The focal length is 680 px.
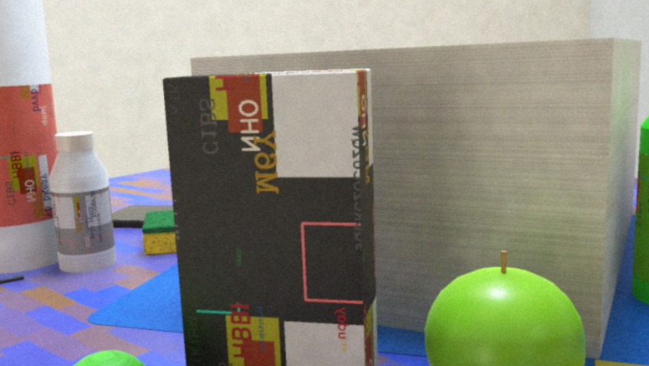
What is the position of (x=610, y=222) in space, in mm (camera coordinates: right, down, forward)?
(162, 22, 387)

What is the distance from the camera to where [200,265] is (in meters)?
0.32

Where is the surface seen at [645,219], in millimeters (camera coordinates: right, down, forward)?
(207, 23, 440)

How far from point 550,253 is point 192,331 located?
19.5 cm

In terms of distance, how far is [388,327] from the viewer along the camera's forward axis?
421 mm

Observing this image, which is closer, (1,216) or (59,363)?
(59,363)

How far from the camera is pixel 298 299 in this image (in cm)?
31.2

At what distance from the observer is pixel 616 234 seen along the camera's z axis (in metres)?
0.46

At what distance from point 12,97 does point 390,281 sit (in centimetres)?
34.8

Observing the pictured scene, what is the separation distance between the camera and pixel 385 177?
15.97 inches

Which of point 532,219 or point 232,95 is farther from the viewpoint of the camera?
point 532,219

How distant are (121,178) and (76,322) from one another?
600 millimetres

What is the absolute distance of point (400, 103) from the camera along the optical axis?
0.39 m

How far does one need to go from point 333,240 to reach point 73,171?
0.32 metres

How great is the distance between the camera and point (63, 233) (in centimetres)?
55.5

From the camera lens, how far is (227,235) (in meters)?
0.31

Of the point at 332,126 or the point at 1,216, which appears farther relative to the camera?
the point at 1,216

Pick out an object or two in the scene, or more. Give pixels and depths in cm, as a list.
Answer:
- bottle (81, 205): 55.0 cm
- box (275, 235): 30.9 cm
